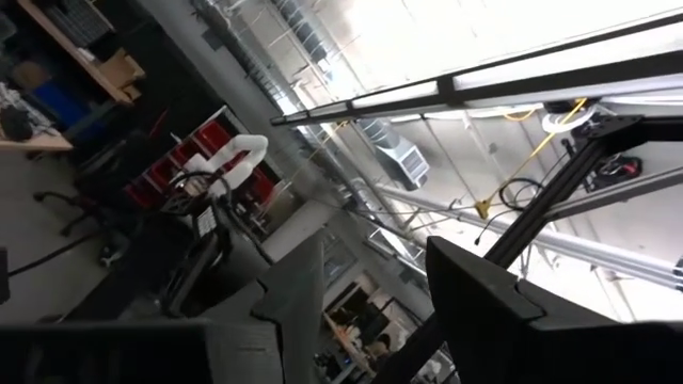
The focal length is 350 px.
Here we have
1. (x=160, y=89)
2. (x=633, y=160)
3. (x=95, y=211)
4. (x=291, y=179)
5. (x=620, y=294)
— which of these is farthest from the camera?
(x=291, y=179)

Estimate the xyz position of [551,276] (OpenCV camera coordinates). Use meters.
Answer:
(1.971, 0.773, 3.260)

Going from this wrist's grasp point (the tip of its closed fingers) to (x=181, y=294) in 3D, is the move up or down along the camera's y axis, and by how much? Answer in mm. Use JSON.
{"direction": "down", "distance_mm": 47}

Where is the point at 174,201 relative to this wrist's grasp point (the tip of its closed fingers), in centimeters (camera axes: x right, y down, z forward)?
(-22.0, -1.2, 31.7)

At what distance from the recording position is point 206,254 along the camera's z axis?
0.249 metres

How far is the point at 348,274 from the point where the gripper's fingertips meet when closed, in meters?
5.058

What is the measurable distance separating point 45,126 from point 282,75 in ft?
10.404

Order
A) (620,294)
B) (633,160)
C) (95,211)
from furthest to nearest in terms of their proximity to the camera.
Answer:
(95,211), (620,294), (633,160)

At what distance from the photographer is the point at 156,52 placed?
164.48 inches

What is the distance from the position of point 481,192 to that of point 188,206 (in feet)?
12.415

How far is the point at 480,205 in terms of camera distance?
5.751 feet

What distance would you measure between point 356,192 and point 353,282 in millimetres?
1322

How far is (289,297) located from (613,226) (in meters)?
3.177

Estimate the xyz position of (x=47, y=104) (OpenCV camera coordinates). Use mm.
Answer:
(-3095, -957, 3574)

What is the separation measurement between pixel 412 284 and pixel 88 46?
5073 mm

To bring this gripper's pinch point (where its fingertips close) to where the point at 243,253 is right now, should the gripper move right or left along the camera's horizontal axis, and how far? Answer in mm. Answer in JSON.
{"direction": "left", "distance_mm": 88}

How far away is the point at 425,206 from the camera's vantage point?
4.510m

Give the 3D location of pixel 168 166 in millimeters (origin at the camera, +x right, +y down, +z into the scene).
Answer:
(-1979, -322, 3877)

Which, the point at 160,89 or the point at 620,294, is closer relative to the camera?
the point at 620,294

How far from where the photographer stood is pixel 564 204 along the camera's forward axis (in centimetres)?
57.1

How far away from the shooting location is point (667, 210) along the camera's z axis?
211.1 centimetres

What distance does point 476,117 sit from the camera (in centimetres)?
306.9

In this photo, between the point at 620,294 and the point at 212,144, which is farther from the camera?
the point at 212,144

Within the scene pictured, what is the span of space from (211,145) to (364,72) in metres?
2.105

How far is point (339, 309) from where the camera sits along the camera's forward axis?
4.816 m

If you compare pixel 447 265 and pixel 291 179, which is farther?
pixel 291 179

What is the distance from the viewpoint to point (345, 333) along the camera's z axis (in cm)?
475.3
